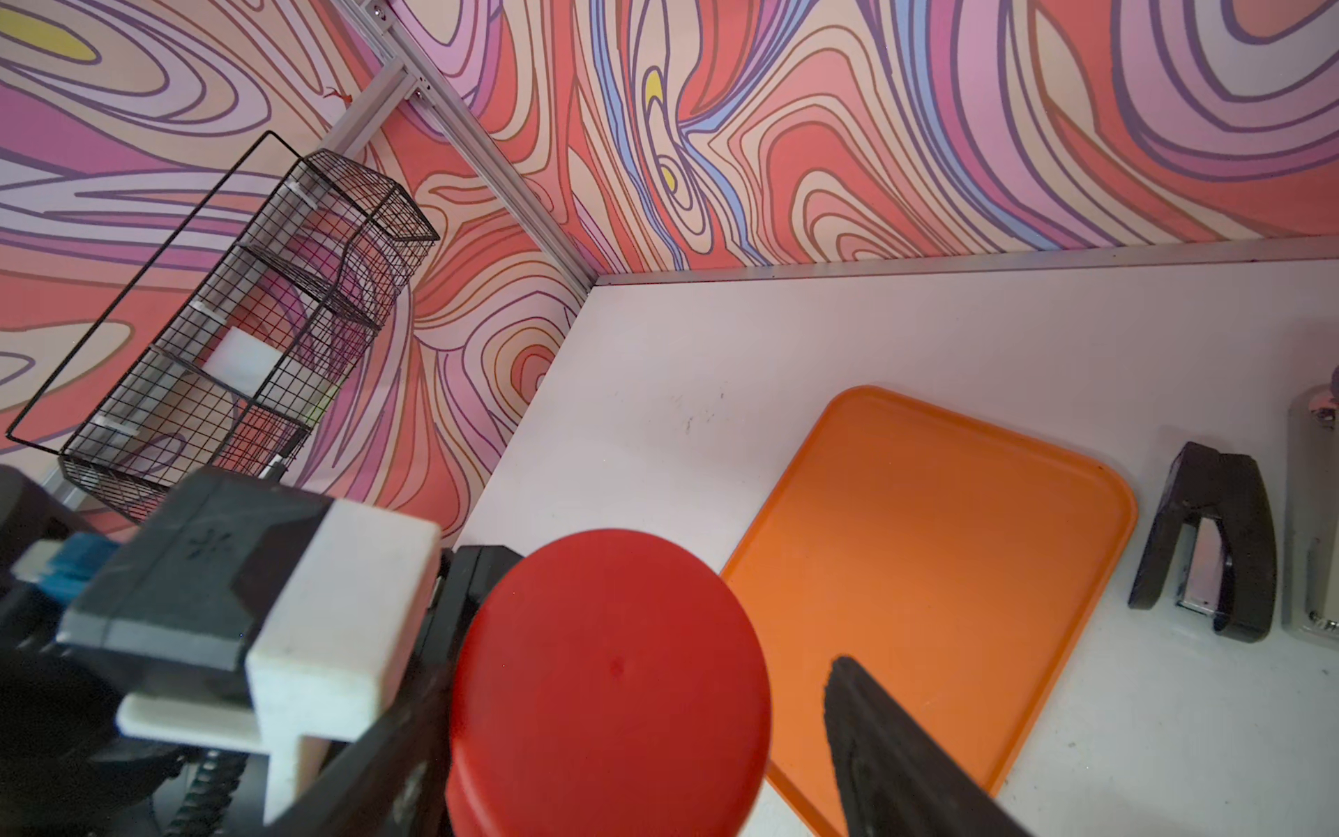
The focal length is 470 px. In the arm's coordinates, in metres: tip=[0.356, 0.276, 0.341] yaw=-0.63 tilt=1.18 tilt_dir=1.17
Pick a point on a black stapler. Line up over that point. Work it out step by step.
Black stapler: at (1203, 539)
Where the gripper would land: (649, 685)
Offset right in the image: about 0.211 m
Offset up in the image: about 0.101 m
Image right, in the arm's axes = (cos(yaw), sin(yaw)) = (cos(-0.63), sin(-0.63)) = (0.808, -0.589)
Image up, in the arm's axes = (-sin(yaw), cos(yaw)) = (0.589, 0.808)
Move = offset right * image right + offset up * image up = 0.211 * (0.808, -0.589) + 0.101 * (0.589, 0.808) = (0.230, -0.043) m
Goal = tip + move = (0.356, 0.276) + (0.230, -0.043) = (0.586, 0.233) m
Length of the move = sqrt(0.230^2 + (-0.043)^2) = 0.234 m
Lined up before moving (within 0.02 m)? 0.234 >= 0.02, so no
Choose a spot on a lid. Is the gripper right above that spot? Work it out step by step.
Lid: at (608, 687)
Where the gripper would land: (649, 685)
Offset right in the image: about -0.002 m
Offset up in the image: about -0.003 m
Image right, in the arm's axes = (cos(yaw), sin(yaw)) = (cos(-0.63), sin(-0.63)) = (0.808, -0.589)
Image up, in the arm's axes = (-sin(yaw), cos(yaw)) = (0.589, 0.808)
Move = offset right * image right + offset up * image up = -0.002 * (0.808, -0.589) + (-0.003) * (0.589, 0.808) = (-0.003, -0.001) m
Goal = tip + move = (0.356, 0.276) + (-0.003, -0.001) = (0.353, 0.275) m
Length of the move = sqrt((-0.003)^2 + (-0.001)^2) = 0.003 m
Lined up (within 0.02 m)? 0.003 < 0.02, so yes
